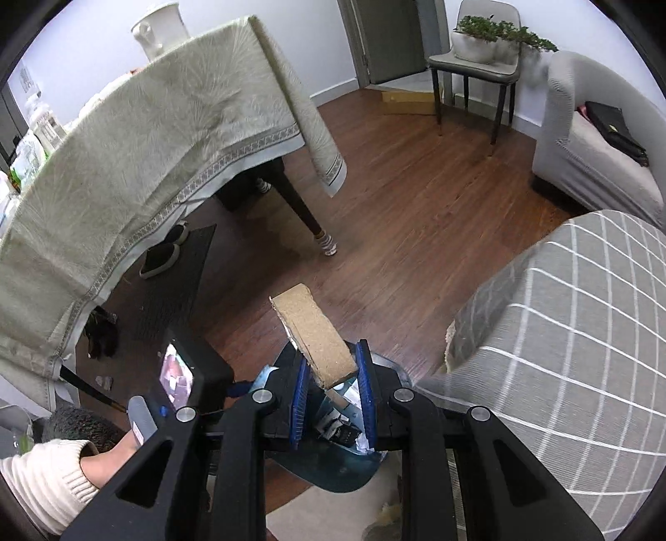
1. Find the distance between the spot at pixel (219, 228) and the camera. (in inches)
approx. 42.7 inches
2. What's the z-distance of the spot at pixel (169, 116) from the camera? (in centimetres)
approx. 27.9 centimetres
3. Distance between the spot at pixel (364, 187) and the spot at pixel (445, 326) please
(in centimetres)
approx. 64.0 centimetres
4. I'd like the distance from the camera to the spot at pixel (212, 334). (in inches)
approx. 31.3 inches
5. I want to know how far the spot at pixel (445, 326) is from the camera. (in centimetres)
approx. 63.2 centimetres
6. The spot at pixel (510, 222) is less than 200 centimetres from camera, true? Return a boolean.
true
